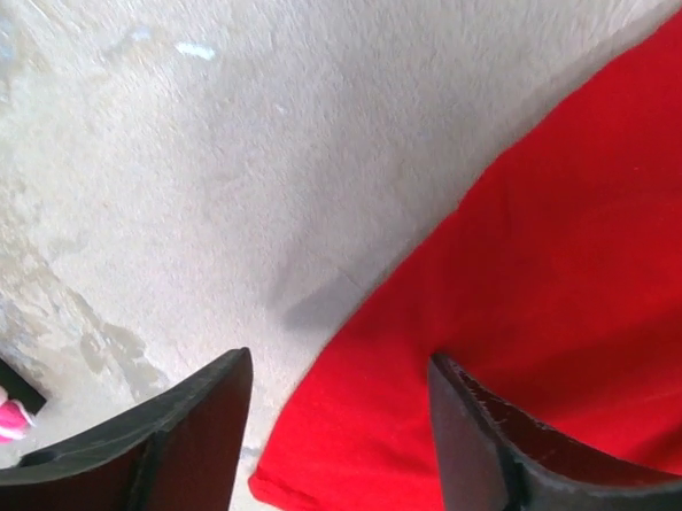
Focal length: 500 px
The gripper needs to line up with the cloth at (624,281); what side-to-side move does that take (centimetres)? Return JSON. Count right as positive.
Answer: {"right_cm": 6.6}
